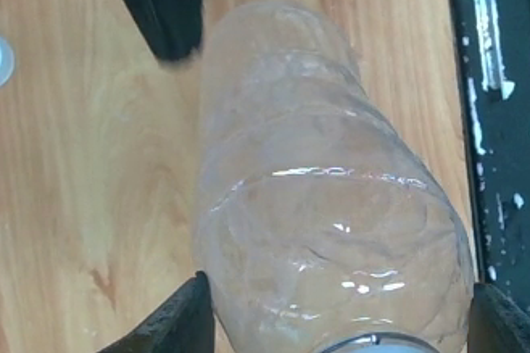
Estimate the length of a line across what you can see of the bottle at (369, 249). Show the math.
Real size ≈ 5.2 cm
Edge pixels: (223, 325), (452, 207)
Size in pixels = √((452 − 223)² + (325 − 207)²) = 258 px
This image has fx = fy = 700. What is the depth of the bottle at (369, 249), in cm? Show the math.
Distance from the camera = focal length × real size ÷ size in pixels = 700 × 5.2 ÷ 258 = 14.1 cm
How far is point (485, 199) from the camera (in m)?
0.39
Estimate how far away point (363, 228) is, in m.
0.14
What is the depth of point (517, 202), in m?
0.39
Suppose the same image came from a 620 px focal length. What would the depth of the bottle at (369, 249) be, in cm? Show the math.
Distance from the camera = focal length × real size ÷ size in pixels = 620 × 5.2 ÷ 258 = 12.5 cm
